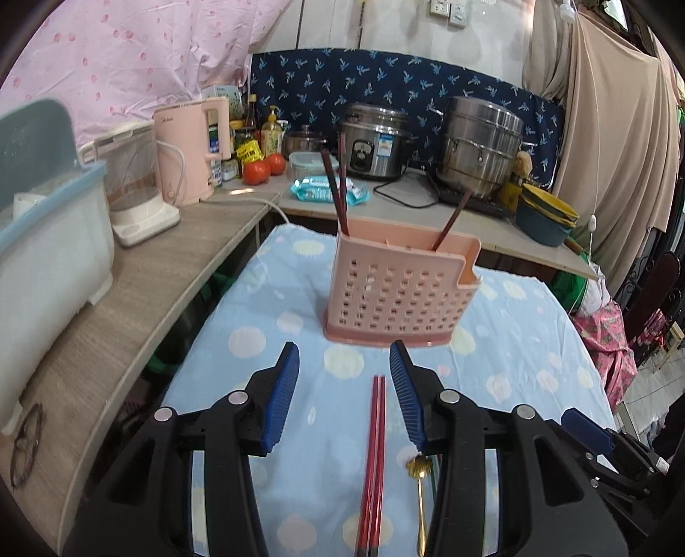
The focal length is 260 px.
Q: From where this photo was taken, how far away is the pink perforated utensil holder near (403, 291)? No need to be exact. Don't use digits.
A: Twenty-nine centimetres.
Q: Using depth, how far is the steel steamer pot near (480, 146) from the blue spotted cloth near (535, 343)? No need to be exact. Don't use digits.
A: Fifty-eight centimetres.
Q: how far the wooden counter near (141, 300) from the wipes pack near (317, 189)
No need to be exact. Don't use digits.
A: Forty-eight centimetres.
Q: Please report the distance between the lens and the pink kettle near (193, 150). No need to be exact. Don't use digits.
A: Forty-six centimetres.
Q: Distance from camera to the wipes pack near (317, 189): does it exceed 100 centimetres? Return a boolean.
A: False
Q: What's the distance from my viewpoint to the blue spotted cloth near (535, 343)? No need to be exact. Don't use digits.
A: Thirty-seven centimetres.
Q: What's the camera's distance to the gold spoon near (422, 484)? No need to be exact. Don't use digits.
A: Nineteen centimetres.
